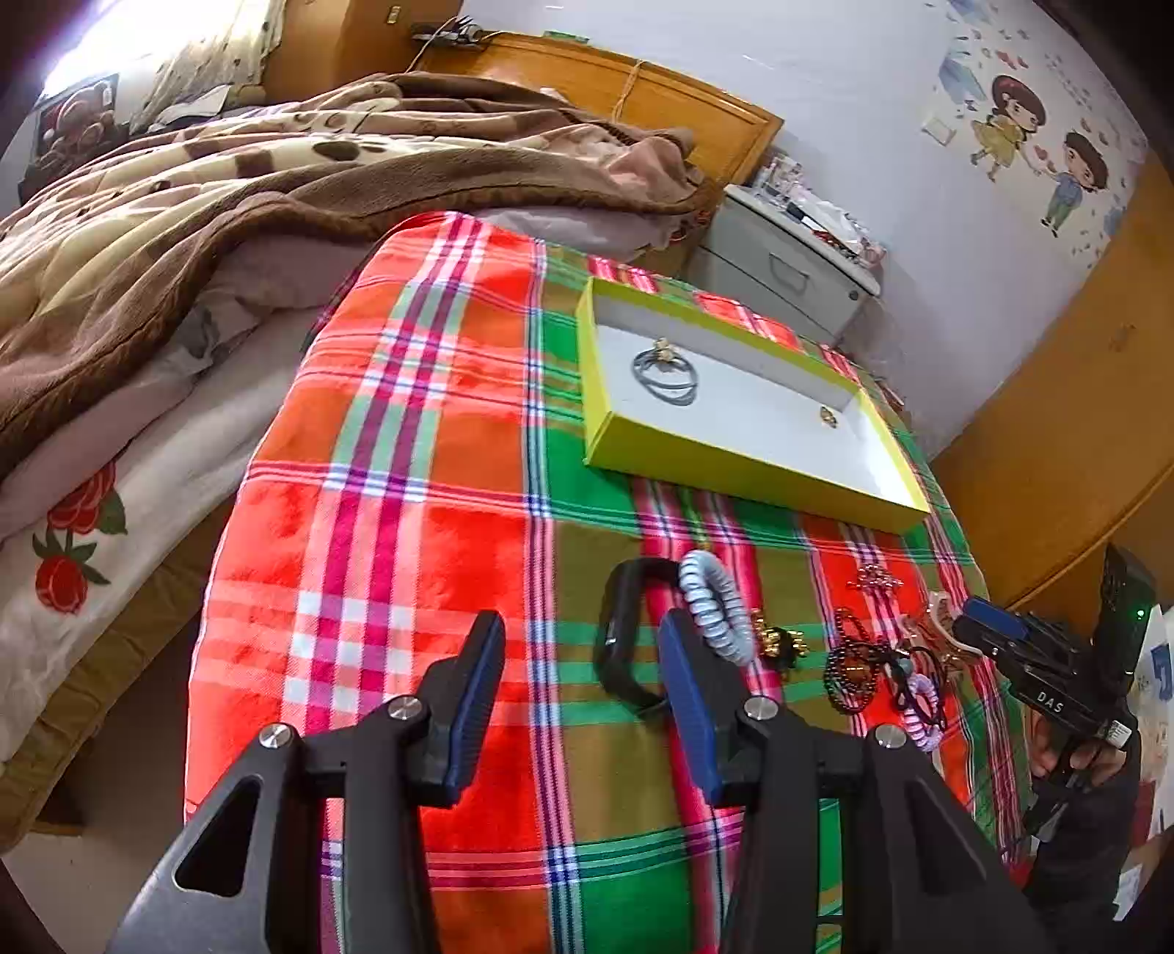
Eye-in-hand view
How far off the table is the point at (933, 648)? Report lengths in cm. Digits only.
1.6
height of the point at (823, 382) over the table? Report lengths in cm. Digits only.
1.8
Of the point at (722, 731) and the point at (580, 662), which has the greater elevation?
point at (722, 731)
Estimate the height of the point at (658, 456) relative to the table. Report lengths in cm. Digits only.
1.6
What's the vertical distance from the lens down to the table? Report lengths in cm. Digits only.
15.0
